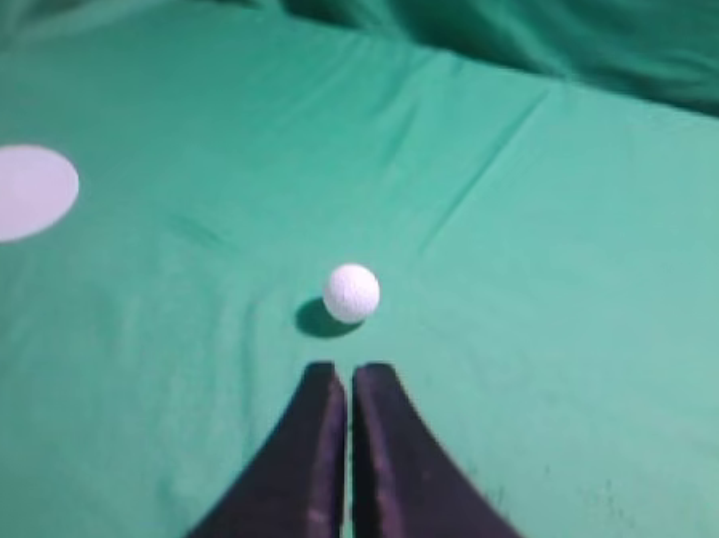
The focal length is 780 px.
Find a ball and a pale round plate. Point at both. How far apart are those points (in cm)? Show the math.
Ball: pixel (349, 293), depth ≈ 53.7 cm
Pale round plate: pixel (12, 191), depth ≈ 70.7 cm
Difference in the image plane ≈ 31.0 cm
Depth difference = 70.7 − 53.7 = 17.0 cm
Straight-line distance = √(difference in the image plane² + depth difference²) = √(31.0² + 17.0²) = 35.4 cm
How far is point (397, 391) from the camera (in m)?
0.102
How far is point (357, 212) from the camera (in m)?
0.661
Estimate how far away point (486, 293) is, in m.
0.576
